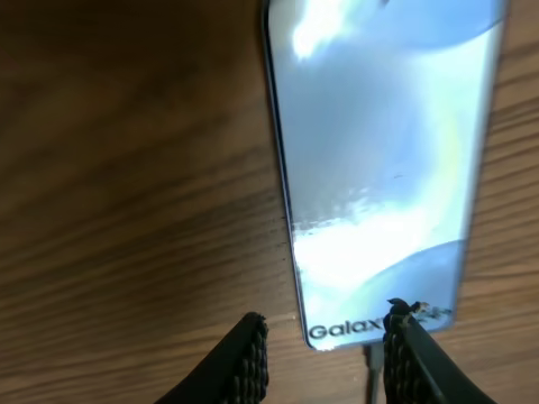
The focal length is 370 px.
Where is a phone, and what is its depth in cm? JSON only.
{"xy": [382, 63], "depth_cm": 11.5}
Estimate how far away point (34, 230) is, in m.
0.135
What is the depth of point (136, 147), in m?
0.125
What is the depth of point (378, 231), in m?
0.149
